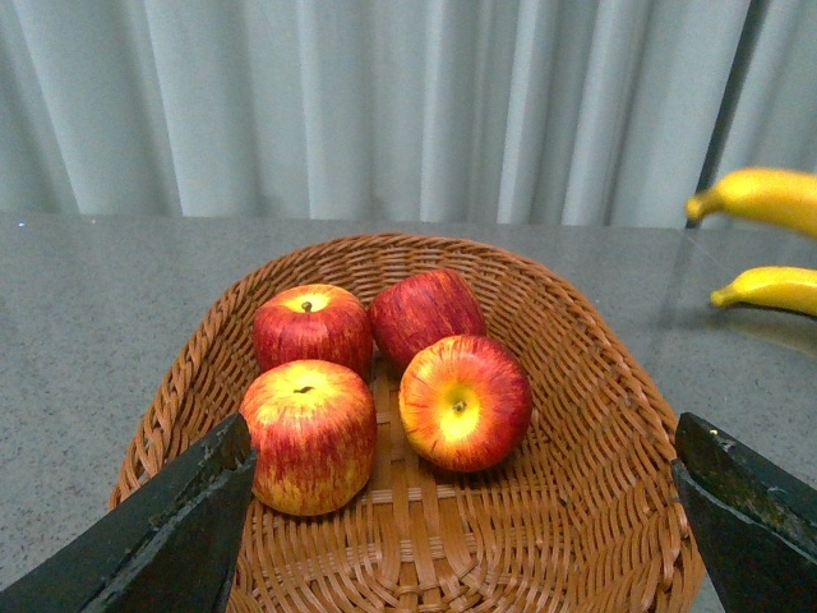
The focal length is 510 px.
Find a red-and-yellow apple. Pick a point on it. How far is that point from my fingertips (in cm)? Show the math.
Where the fingertips would meet: pixel (452, 421), depth: about 10.2 cm
Red-and-yellow apple: pixel (432, 305), depth: about 29.5 cm
Ahead = object depth - fingertip depth = 29.5 - 10.2 = 19.3 cm
Right of the fingertips: about 0.5 cm
Down from the fingertips: about -2.6 cm
Straight-line distance = sqrt(ahead^2 + right^2 + down^2) = sqrt(19.3^2 + 0.5^2 + (-2.6)^2) = 19.5 cm
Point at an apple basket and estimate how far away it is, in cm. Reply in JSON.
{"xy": [571, 526], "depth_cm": 24.4}
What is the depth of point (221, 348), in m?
0.301
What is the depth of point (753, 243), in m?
0.604
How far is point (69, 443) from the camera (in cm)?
30.3
